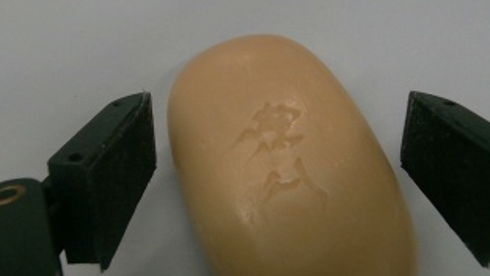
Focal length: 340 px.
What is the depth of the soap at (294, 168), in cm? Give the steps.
Physical span ≈ 5.0 cm
Opposite edges: (188, 204), (376, 142)
Span in pixels = √((376 − 188)² + (204 − 142)²) = 198 px
Distance from the camera = focal length × physical span ÷ span in pixels = 340 × 5.0 ÷ 198 = 8.6 cm
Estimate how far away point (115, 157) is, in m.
0.07
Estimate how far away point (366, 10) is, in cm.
14.2
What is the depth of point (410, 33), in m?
0.14
